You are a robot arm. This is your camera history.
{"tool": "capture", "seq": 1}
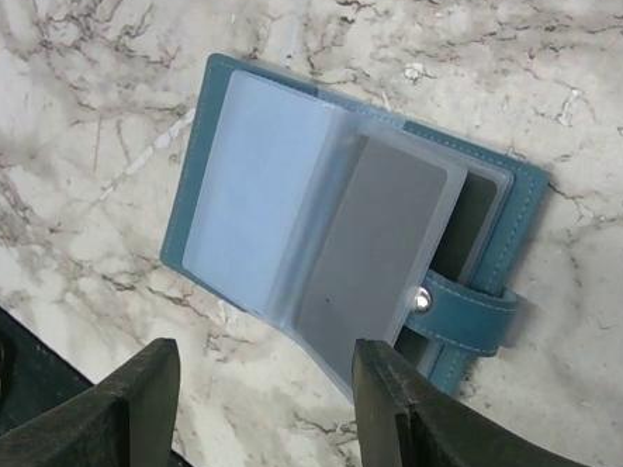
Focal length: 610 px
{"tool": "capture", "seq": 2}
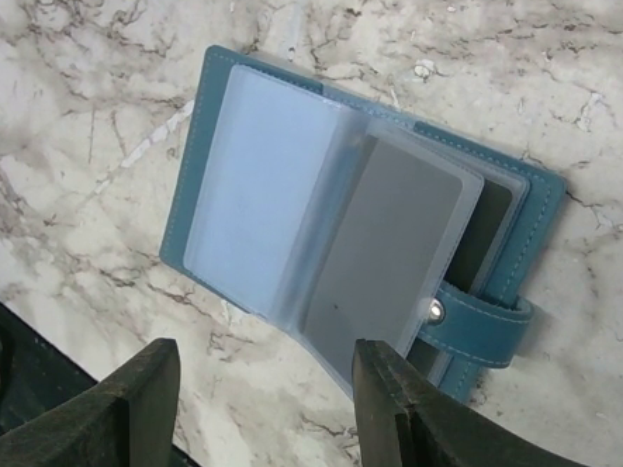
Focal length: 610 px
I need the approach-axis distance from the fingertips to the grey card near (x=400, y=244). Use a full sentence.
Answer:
Ignoring sideways offset, the grey card near (x=400, y=244) is ahead of the fingertips along the tool axis by 62 millimetres.
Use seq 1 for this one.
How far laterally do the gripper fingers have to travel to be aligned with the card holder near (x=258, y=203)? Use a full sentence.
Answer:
Laterally, the card holder near (x=258, y=203) lies away from the gripper tips by 8 millimetres left.
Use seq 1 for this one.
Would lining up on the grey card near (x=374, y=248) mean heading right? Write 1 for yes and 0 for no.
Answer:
1
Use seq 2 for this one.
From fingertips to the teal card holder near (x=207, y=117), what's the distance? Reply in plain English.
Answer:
Straight-line range from the fingertips to the teal card holder near (x=207, y=117): 148 millimetres.
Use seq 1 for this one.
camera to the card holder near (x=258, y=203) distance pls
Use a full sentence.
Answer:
The depth at the card holder near (x=258, y=203) is 259 millimetres.
